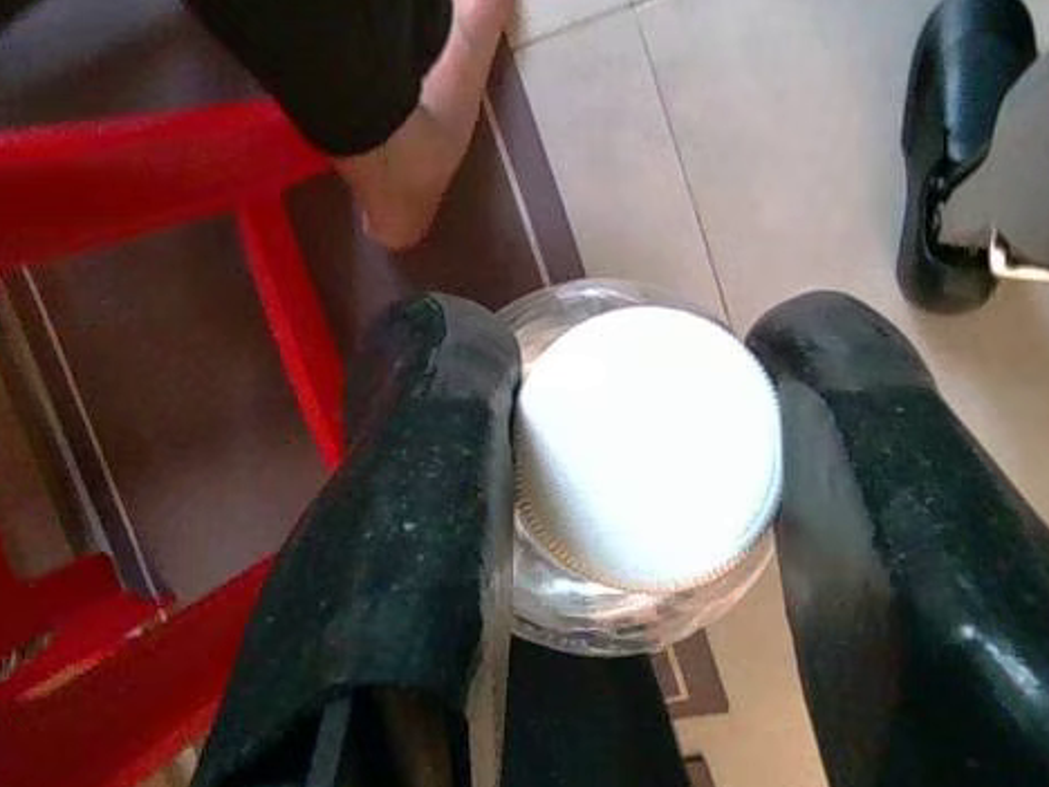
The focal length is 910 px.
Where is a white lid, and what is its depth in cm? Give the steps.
Pixel: (648, 422)
Edges: (647, 308), (647, 590)
Size in pixels = 590 - 308 = 282 px
Actual size ≈ 2.7 cm
Distance = focal length * actual size / size in pixels = 910 * 2.7 / 282 = 8.7 cm
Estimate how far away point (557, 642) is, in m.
0.109
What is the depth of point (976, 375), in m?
0.626
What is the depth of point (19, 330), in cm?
78.7
